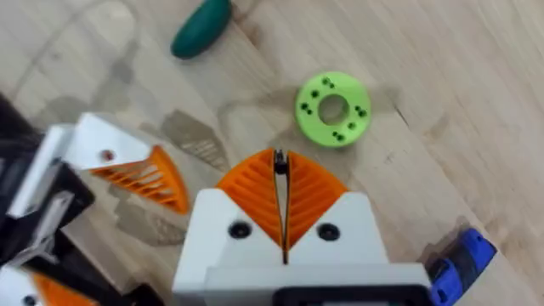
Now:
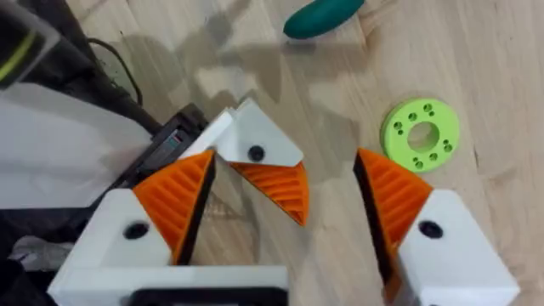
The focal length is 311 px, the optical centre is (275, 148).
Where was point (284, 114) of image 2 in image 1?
[202, 128]
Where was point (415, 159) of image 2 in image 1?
[334, 133]
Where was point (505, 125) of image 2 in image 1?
[416, 75]
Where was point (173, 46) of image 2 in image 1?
[90, 98]
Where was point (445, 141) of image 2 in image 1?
[357, 107]
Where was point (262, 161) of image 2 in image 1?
[114, 162]
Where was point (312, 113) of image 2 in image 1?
[226, 120]
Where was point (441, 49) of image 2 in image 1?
[322, 26]
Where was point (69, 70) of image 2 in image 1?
out of view
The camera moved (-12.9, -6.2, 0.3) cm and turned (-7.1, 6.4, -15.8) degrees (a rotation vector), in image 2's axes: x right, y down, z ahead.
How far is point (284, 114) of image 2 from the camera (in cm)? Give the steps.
Same point in image 1: (202, 128)
Lens distortion: small
Without the rotation = (202, 128) rotated by (7.1, -6.4, 15.8) degrees = (177, 63)
Parallax in x = 177 - 284 = -107 px
Pixels from centre = 177 - 275 = -98 px
Depth = (focal length * move right - pixels from centre * move ahead) / parallax = (311 * (-12.9) - (-98) * 0.3) / (-107) = (-4011.9 - (-29.4)) / (-107) = -3982.5 / (-107) = 37.2 cm
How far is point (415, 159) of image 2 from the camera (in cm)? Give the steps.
Same point in image 1: (334, 133)
Lens distortion: small
Without the rotation = (334, 133) rotated by (7.1, -6.4, 15.8) degrees = (307, 107)
Parallax in x = 307 - 415 = -108 px
Pixels from centre = 307 - 275 = 32 px
Depth = (focal length * move right - pixels from centre * move ahead) / parallax = (311 * (-12.9) - 32 * 0.3) / (-108) = (-4011.9 - 9.6) / (-108) = -4021.5 / (-108) = 37.2 cm
